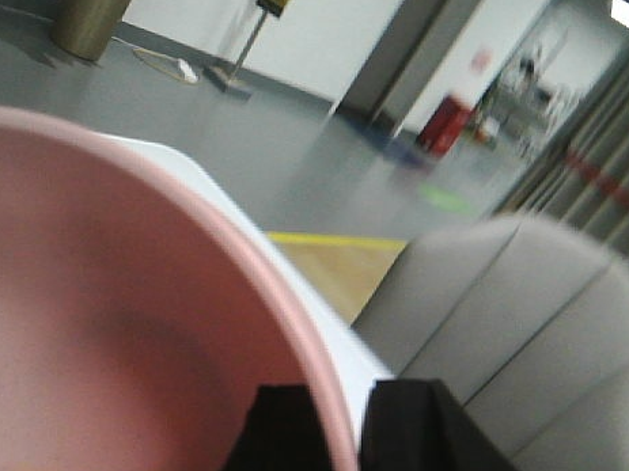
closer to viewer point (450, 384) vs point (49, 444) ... point (49, 444)
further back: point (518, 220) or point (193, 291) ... point (518, 220)
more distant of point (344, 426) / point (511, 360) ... point (511, 360)
